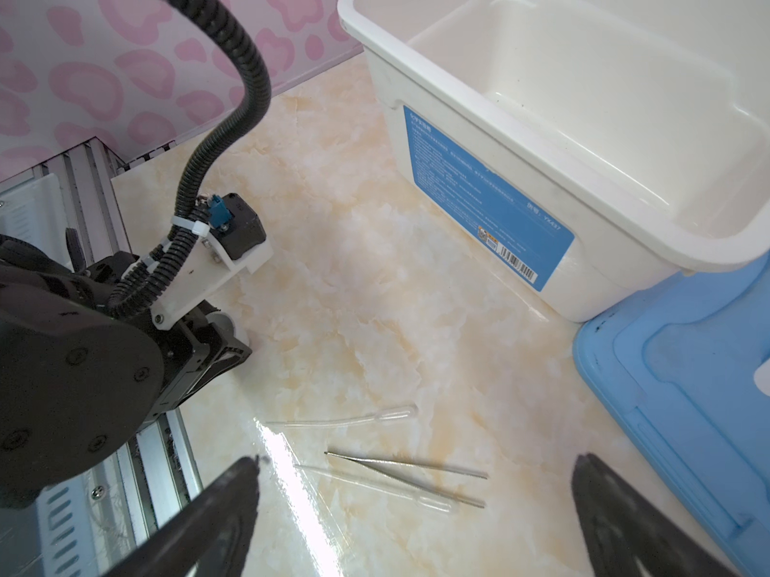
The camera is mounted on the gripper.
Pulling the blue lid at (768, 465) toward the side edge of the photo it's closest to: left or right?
right

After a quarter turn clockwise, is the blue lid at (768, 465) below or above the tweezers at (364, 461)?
below

